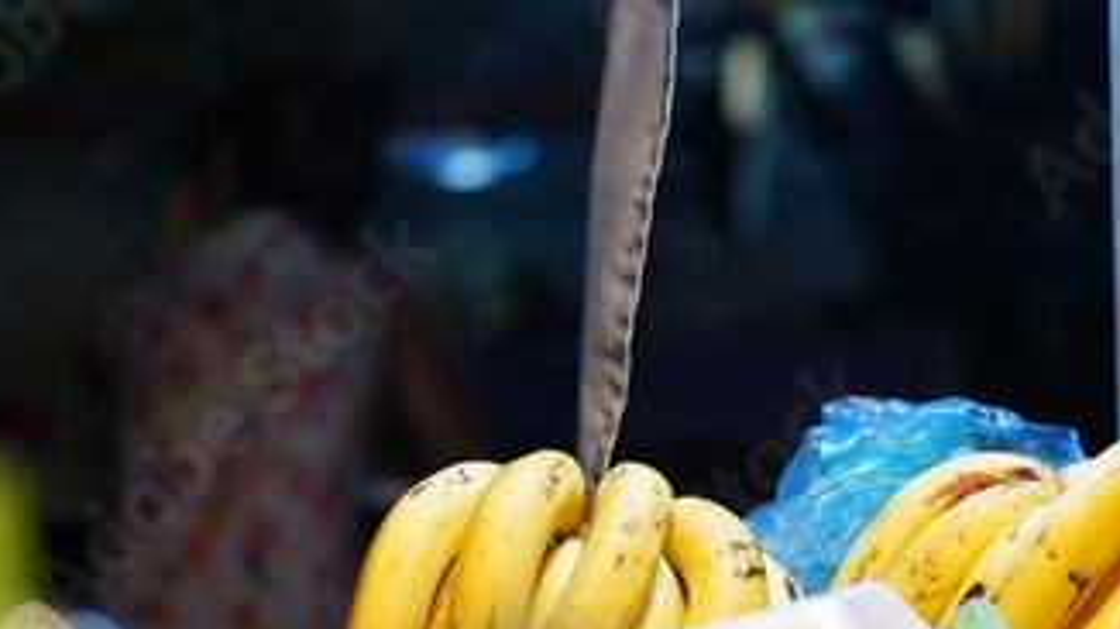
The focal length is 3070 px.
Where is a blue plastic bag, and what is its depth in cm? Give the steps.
Location: (881, 469)
Opposite edges: (750, 527), (1073, 431)
Size in pixels = √((1073 - 750)² + (527 - 431)²) = 337 px
True size ≈ 18.4 cm
Distance from the camera = focal length × true size / size in pixels = 3070 × 18.4 / 337 = 167.6 cm
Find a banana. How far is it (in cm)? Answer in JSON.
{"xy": [506, 575], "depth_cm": 148.8}
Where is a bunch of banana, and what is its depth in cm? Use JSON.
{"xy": [1114, 575], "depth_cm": 151.0}
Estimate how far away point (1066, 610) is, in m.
1.472
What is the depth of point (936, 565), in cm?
151.6
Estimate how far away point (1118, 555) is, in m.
1.488
